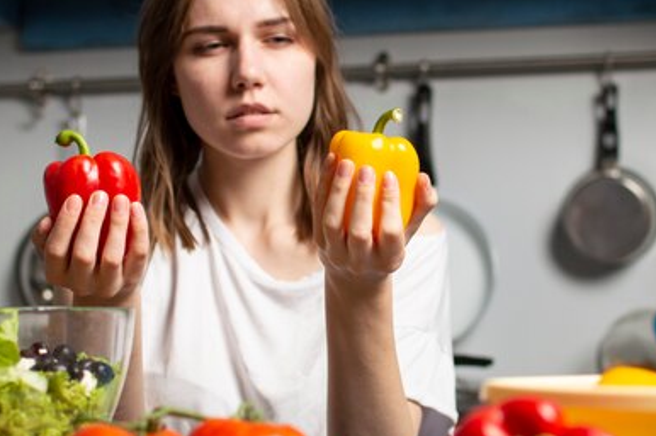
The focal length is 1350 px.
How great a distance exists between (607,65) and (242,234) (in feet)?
3.16

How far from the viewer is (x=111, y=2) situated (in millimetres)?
2792

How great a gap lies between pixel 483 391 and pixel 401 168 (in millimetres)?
533

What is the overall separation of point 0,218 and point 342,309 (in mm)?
1627

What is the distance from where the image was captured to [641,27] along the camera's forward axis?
2501 millimetres

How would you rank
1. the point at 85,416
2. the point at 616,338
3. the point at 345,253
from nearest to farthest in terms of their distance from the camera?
the point at 85,416, the point at 345,253, the point at 616,338

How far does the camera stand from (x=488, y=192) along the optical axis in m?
2.56

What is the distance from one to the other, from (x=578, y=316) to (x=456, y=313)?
226mm

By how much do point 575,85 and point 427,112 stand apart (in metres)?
0.28

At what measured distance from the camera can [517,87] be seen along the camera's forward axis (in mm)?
2559

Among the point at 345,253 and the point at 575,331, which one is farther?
the point at 575,331

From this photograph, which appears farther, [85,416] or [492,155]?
[492,155]

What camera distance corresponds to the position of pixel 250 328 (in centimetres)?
174

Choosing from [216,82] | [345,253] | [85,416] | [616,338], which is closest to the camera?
[85,416]

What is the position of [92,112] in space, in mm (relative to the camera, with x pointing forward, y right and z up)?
(2804, -490, 219)

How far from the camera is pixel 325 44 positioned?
1.72 metres

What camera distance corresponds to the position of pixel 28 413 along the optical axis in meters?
1.05

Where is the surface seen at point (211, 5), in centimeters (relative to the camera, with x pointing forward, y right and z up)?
(166, -14, 26)

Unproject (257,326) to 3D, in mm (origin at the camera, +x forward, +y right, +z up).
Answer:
(1745, -91, -141)

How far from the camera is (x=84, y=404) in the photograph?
1.07 meters

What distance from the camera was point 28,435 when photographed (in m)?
1.06

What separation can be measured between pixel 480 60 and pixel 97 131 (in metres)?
0.81

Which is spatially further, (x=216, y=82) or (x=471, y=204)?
(x=471, y=204)
